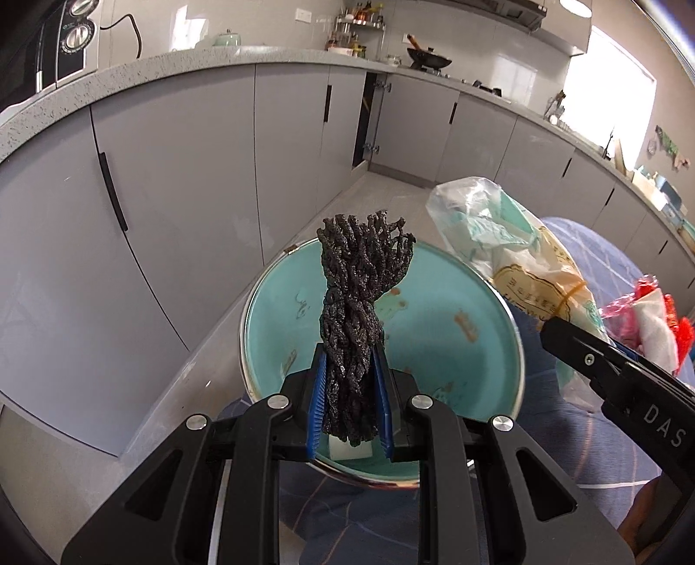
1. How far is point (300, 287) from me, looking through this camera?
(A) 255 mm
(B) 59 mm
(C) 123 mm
(A) 255 mm
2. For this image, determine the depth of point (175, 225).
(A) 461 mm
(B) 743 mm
(A) 461 mm
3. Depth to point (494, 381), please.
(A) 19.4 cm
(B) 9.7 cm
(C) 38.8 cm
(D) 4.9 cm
(A) 19.4 cm
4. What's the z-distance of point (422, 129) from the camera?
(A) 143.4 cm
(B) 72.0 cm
(A) 143.4 cm
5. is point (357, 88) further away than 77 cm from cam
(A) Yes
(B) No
(A) Yes
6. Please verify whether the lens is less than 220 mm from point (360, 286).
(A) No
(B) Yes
(B) Yes
